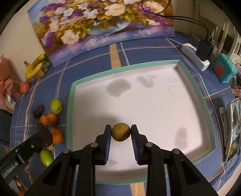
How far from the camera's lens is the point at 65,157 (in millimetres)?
53

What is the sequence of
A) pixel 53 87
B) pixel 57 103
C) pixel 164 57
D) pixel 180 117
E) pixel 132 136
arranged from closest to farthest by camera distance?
pixel 132 136
pixel 180 117
pixel 57 103
pixel 164 57
pixel 53 87

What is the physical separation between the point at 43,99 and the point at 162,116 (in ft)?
1.267

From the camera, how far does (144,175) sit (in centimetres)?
12.4

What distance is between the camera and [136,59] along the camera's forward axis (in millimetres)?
238

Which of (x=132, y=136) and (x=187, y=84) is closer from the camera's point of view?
(x=132, y=136)

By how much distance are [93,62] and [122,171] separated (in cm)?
30.4

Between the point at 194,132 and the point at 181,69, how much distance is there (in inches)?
6.11

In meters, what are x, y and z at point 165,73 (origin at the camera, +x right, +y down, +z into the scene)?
(0.115, -0.076, 0.207)

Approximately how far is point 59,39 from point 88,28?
5.14 inches

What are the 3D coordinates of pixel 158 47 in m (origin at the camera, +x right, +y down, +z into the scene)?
(0.136, -0.198, 0.261)

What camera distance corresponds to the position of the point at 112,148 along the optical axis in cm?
16.1

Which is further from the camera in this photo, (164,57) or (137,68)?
(164,57)

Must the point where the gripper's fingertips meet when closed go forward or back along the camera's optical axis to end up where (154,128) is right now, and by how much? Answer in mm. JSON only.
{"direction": "forward", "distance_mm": 33}

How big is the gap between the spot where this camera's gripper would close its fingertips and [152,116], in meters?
0.076

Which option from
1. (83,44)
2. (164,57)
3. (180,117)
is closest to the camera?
(180,117)

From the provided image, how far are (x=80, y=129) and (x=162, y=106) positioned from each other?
183 mm

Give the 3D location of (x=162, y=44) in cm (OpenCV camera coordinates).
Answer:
(15.7, -22.3, 26.8)

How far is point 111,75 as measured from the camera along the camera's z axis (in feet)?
0.708

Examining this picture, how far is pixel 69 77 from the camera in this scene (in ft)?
0.887

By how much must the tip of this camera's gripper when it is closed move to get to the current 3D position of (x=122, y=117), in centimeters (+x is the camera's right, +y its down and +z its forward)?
(0.3, -0.7, 5.3)

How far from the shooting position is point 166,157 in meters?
0.061

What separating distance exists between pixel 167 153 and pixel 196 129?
13.9cm

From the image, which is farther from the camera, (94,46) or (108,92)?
(94,46)

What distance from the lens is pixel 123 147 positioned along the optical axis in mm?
158

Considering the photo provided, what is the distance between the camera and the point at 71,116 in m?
0.185

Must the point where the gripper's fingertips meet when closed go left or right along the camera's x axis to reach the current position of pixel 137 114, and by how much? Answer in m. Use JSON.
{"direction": "right", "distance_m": 0.033}
